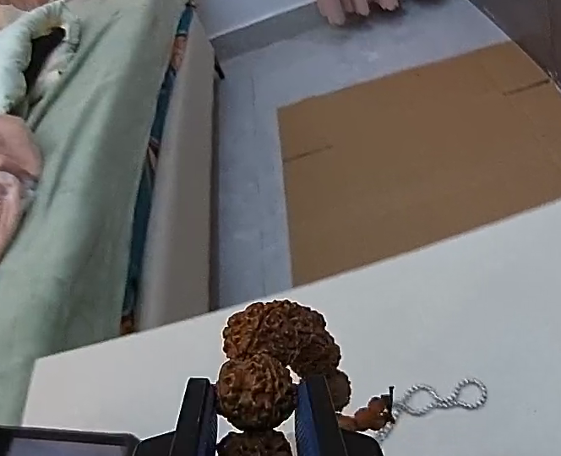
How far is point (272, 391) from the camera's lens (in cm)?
11.5

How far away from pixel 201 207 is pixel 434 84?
0.678 m

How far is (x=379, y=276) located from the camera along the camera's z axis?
322 millimetres

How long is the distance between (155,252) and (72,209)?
18.3 centimetres

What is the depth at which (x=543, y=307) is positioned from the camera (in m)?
0.261

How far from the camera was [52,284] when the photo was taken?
18.41 inches

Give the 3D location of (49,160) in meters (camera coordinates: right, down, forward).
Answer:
(-0.309, -0.095, 0.649)

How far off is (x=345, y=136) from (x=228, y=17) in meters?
0.749

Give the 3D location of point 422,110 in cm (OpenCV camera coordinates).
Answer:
(33.3, -27.8, 117.3)

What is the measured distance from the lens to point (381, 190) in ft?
3.412

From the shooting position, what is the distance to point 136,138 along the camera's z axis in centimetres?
77.1

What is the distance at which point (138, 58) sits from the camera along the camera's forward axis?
89.1cm

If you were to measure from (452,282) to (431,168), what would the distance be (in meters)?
0.774

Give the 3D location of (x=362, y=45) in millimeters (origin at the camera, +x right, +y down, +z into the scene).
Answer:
(249, -554, 1499)

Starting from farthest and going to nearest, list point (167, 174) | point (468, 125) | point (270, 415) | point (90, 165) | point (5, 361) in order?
point (468, 125) → point (167, 174) → point (90, 165) → point (5, 361) → point (270, 415)

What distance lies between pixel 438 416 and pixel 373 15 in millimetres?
1618

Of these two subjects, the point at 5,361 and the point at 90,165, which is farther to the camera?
the point at 90,165

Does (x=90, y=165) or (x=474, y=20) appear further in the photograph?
(x=474, y=20)

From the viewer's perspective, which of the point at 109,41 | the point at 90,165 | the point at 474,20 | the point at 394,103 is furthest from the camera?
the point at 474,20

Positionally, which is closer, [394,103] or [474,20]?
[394,103]

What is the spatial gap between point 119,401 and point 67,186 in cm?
34.5

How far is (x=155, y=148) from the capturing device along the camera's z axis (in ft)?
2.935

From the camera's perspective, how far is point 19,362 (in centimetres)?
39.1
